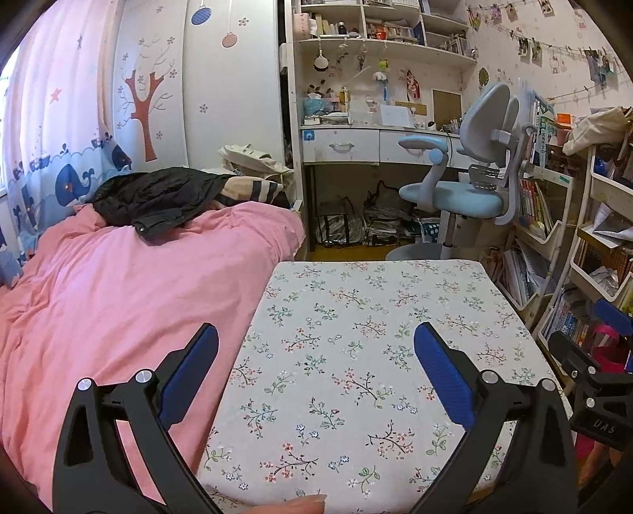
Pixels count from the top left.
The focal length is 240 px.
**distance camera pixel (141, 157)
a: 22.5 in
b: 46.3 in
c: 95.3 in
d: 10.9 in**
b

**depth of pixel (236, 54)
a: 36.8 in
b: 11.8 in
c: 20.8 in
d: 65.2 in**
a

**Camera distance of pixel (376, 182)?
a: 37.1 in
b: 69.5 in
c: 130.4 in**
b

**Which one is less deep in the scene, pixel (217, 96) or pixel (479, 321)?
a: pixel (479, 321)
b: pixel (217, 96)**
a

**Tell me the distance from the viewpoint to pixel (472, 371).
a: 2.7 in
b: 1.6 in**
a

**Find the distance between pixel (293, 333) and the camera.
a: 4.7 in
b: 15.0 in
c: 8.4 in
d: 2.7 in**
b

